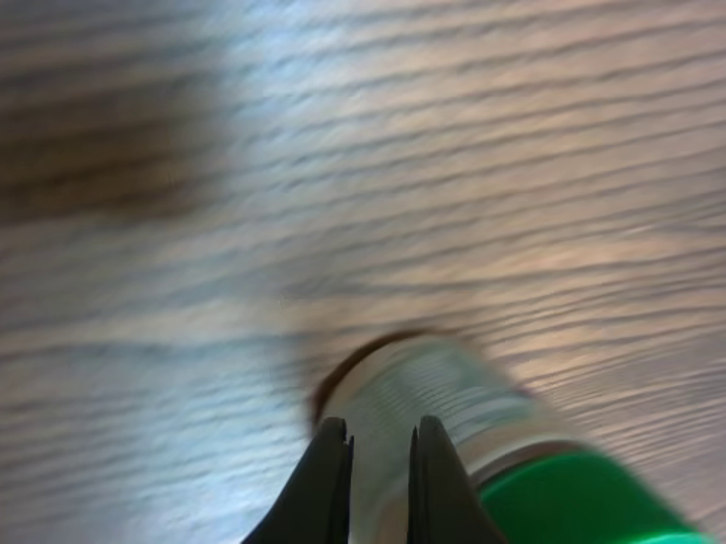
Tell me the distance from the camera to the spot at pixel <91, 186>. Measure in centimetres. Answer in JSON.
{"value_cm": 11.2}
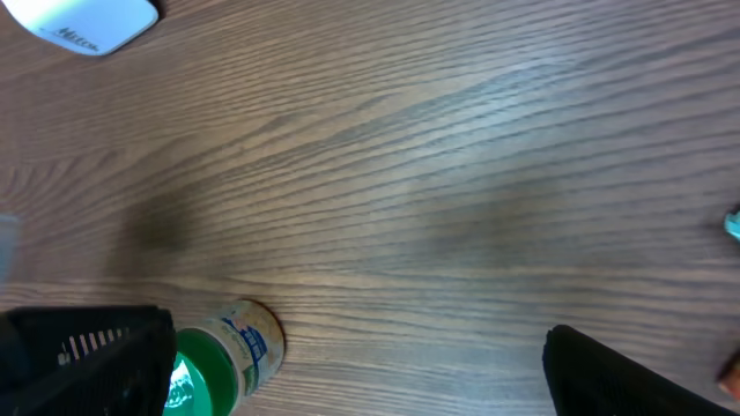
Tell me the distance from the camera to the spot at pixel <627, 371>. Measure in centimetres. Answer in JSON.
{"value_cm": 6.8}
